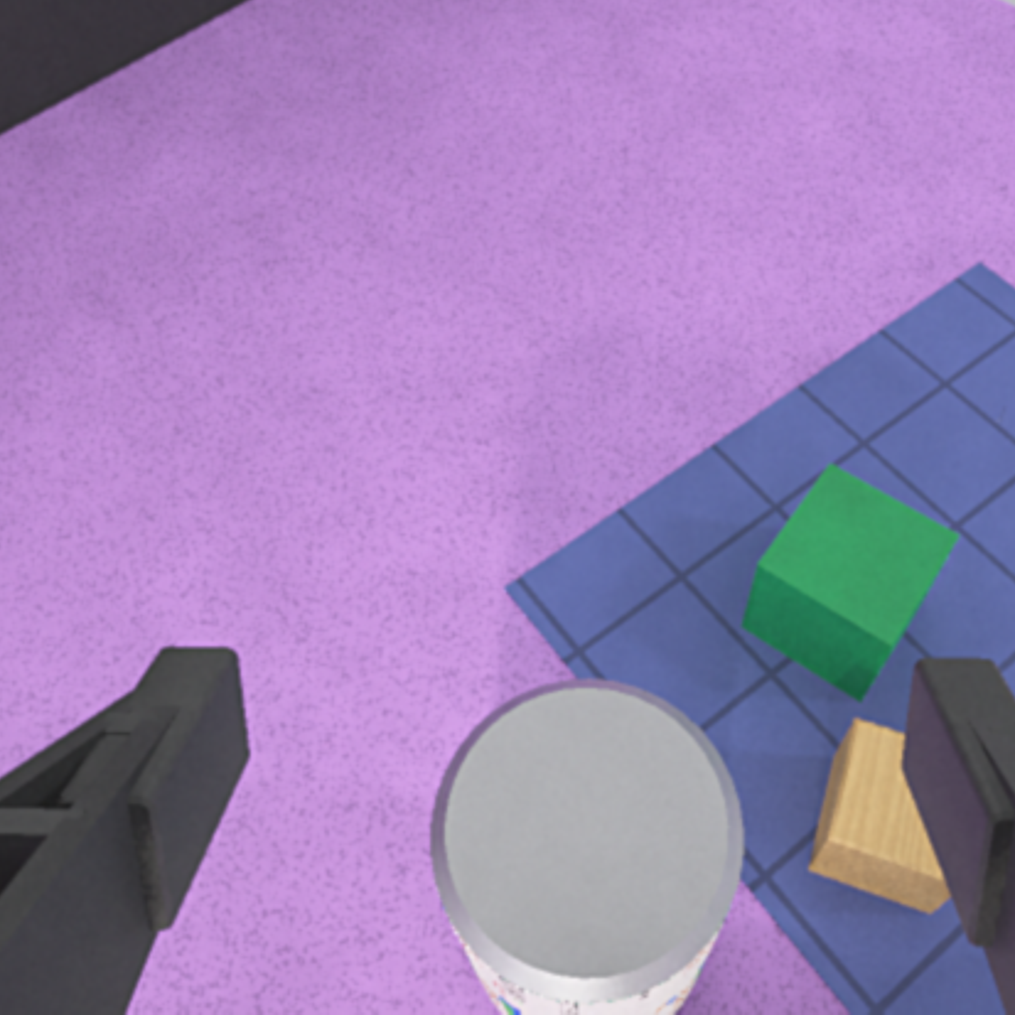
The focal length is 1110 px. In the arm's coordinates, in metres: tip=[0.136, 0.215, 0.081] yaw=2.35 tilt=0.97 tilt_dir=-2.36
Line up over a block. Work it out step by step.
Block: at (846, 581)
Where the gripper would land if lowered straight down: (582, 930)
Offset right in the image ~ 0.083 m
Offset up in the image ~ 0.117 m
Image right, in the arm's axes = (cos(yaw), sin(yaw)) = (cos(2.35), sin(2.35)) = (-0.703, 0.711)
Image up, in the arm's axes = (-sin(yaw), cos(yaw)) = (-0.711, -0.703)
Move = offset right * image right + offset up * image up = 0.083 * (-0.703, 0.711) + 0.117 * (-0.711, -0.703) = (-0.142, -0.023) m
Target = tip + move = (0.136, 0.215) + (-0.142, -0.023) = (-0.006, 0.192) m
Length of the move = sqrt((-0.142)**2 + (-0.023)**2) = 0.144 m
Lined up before the move (within 0.02 m)? 0.144 >= 0.02, so no
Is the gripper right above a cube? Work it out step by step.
Cube: at (876, 824)
Where the gripper would land if lowered straight down: (582, 930)
Offset right in the image ~ 0.085 m
Offset up in the image ~ 0.043 m
Image right, in the arm's axes = (cos(yaw), sin(yaw)) = (cos(2.35), sin(2.35)) = (-0.703, 0.711)
Image up, in the arm's axes = (-sin(yaw), cos(yaw)) = (-0.711, -0.703)
Move = offset right * image right + offset up * image up = 0.085 * (-0.703, 0.711) + 0.043 * (-0.711, -0.703) = (-0.090, 0.030) m
Target = tip + move = (0.136, 0.215) + (-0.090, 0.030) = (0.046, 0.245) m
Length of the move = sqrt((-0.090)**2 + 0.030**2) = 0.095 m
Lined up (within 0.02 m)? 0.095 >= 0.02, so no
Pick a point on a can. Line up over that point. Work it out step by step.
Can: at (586, 851)
Where the gripper would land if lowered straight down: (582, 930)
Offset right in the image ~ 0.001 m
Offset up in the image ~ 0.017 m
Image right, in the arm's axes = (cos(yaw), sin(yaw)) = (cos(2.35), sin(2.35)) = (-0.703, 0.711)
Image up, in the arm's axes = (-sin(yaw), cos(yaw)) = (-0.711, -0.703)
Move = offset right * image right + offset up * image up = 0.001 * (-0.703, 0.711) + 0.017 * (-0.711, -0.703) = (-0.013, -0.011) m
Target = tip + move = (0.136, 0.215) + (-0.013, -0.011) = (0.123, 0.204) m
Length of the move = sqrt((-0.013)**2 + (-0.011)**2) = 0.017 m
Lined up before the move (within 0.02 m)? 0.017 < 0.02, so yes
